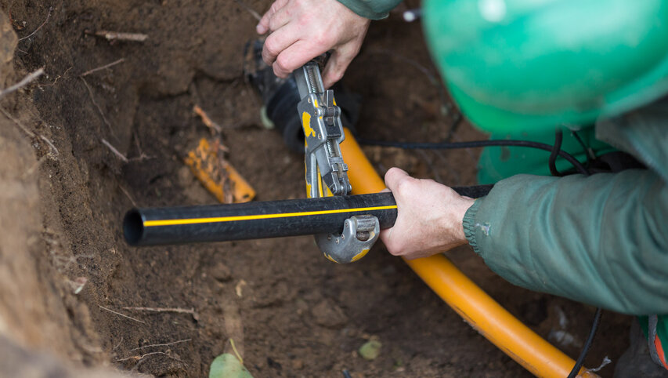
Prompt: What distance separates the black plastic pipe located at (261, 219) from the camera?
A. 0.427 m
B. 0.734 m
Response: B

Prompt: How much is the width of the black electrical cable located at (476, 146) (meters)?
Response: 0.009 m

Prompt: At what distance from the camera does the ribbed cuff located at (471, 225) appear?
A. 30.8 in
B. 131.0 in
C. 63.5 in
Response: A

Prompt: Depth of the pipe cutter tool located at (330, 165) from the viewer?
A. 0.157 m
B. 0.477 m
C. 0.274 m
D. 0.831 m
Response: D

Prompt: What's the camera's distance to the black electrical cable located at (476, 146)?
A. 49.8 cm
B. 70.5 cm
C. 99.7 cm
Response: C

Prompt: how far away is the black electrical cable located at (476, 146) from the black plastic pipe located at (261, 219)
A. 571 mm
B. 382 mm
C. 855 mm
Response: B

